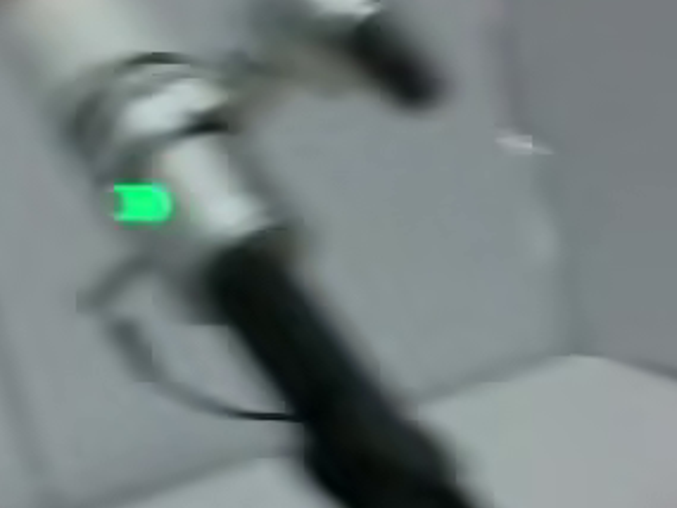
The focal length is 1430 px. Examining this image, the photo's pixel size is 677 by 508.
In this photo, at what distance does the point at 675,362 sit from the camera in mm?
938

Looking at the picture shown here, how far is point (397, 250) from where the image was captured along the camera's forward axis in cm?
104.5

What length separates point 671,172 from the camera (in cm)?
89.6

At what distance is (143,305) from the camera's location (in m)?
0.98

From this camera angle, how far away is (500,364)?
106.9cm

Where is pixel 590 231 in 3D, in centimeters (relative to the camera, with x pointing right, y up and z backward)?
(16.9, 1.5, -98.6)

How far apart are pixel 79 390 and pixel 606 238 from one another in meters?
0.37

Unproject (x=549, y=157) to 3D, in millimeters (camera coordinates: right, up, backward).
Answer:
(145, 66, -1007)

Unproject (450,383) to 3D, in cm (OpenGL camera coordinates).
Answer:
(8.2, -9.5, -105.9)

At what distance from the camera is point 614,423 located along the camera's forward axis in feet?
2.92

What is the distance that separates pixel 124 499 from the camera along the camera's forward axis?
960mm

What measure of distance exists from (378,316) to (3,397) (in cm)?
27.7

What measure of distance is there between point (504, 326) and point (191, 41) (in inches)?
12.47

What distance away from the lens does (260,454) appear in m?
0.97

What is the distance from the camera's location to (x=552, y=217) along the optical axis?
101.7 centimetres
